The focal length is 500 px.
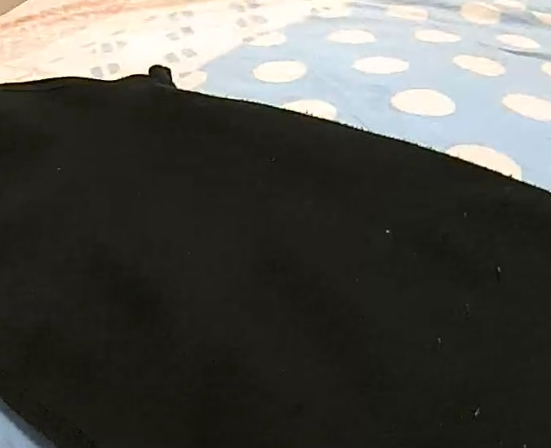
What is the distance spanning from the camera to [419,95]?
241 millimetres

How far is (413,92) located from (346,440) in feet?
0.611

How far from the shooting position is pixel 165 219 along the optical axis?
0.182m

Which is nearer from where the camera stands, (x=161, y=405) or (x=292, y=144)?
(x=161, y=405)

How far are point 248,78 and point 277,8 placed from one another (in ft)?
0.476

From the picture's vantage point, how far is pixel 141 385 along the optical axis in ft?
0.449

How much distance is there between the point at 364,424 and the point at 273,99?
180 millimetres

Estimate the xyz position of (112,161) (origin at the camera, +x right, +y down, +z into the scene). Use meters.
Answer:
(-0.072, -0.030, 0.216)

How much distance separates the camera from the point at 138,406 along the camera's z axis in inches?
5.24

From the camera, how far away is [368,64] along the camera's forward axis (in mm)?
277

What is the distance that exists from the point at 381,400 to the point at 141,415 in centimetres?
6.7

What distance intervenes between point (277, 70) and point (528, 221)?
0.574 ft

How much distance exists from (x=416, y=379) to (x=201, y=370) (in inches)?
2.33

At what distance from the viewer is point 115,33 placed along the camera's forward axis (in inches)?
15.79

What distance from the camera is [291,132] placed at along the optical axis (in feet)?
0.673

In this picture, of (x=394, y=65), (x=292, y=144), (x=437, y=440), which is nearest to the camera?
(x=437, y=440)

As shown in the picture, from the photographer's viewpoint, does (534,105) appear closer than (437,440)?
No

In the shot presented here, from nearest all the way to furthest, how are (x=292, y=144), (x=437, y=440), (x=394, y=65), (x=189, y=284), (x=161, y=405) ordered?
(x=437, y=440)
(x=161, y=405)
(x=189, y=284)
(x=292, y=144)
(x=394, y=65)

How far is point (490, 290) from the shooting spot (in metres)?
0.137

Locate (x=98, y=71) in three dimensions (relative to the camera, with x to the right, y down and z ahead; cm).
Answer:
(-12.5, -11.4, 33.2)

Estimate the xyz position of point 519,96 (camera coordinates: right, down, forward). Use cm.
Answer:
(12.4, -7.4, 23.8)

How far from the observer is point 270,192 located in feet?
0.599

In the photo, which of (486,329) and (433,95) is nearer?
(486,329)
